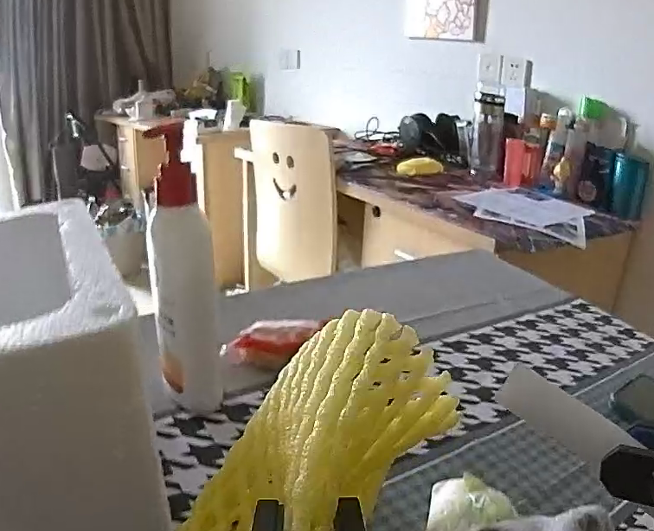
What is the direct line distance between pixel column 554, row 243 and pixel column 608, row 211? Use inches. Number only. 15.7
What is the direct line distance between pixel column 587, row 342 and pixel column 293, row 240? Use inches. Number only. 34.6
So how far away from us is pixel column 608, row 211 in this picture? Use inches. Number only. 43.4
